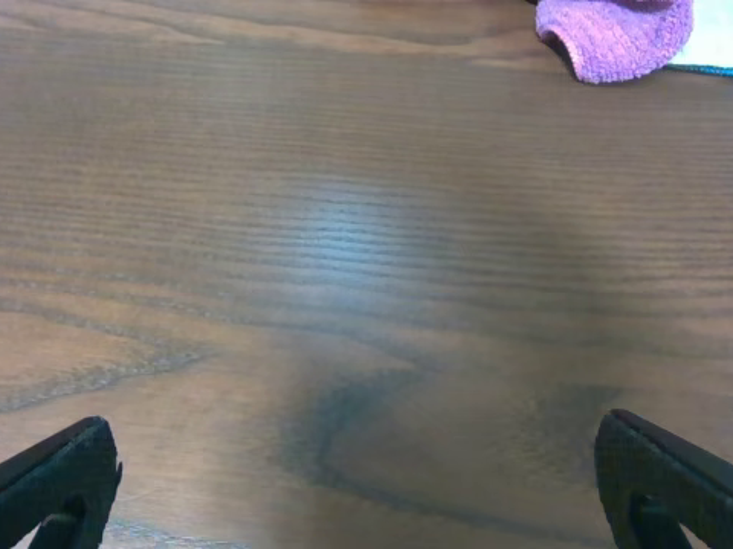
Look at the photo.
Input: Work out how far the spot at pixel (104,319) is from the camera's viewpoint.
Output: 0.193 meters.
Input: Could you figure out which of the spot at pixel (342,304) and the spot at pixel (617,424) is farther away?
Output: The spot at pixel (342,304).
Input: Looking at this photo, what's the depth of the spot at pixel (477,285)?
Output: 0.213 meters.
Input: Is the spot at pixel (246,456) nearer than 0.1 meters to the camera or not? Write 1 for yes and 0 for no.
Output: 0
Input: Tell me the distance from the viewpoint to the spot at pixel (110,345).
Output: 0.188 meters.
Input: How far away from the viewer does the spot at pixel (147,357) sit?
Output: 0.187 meters.
